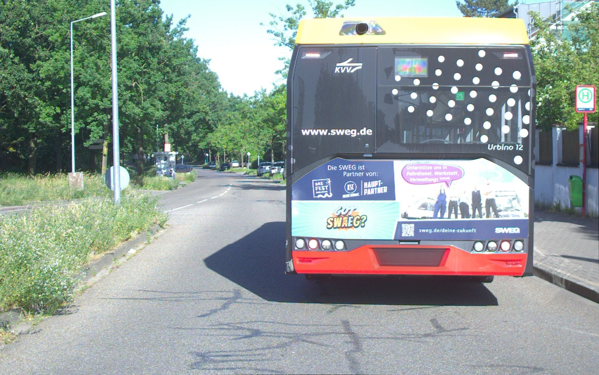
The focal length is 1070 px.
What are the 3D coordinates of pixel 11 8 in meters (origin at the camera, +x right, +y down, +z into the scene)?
(-15.72, -9.56, 58.77)

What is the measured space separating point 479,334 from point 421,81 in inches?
97.3

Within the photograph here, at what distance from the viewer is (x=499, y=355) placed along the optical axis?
28.5 feet

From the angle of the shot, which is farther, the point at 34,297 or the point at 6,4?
the point at 6,4

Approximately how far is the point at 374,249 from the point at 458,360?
226 centimetres

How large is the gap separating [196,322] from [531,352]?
10.7 feet

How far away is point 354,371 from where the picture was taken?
26.6 ft

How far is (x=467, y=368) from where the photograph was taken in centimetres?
818

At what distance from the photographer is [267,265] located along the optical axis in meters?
16.2

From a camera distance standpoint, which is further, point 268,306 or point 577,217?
point 577,217

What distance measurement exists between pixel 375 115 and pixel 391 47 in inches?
26.6

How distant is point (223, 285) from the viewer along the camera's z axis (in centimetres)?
1345

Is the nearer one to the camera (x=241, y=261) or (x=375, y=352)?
(x=375, y=352)

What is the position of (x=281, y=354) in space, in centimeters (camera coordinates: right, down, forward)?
(-13, 138, 873)

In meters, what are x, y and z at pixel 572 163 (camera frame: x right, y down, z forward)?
(6.94, -0.49, 26.94)

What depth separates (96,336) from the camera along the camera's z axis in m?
9.38

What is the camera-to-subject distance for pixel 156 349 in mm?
8947

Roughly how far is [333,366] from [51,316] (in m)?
2.64

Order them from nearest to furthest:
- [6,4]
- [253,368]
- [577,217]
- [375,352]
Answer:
[253,368]
[375,352]
[577,217]
[6,4]

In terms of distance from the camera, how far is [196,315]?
10.8m

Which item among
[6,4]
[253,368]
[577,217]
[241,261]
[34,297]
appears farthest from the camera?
[6,4]

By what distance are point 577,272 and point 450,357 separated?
20.7 ft

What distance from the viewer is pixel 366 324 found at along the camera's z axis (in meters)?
10.3
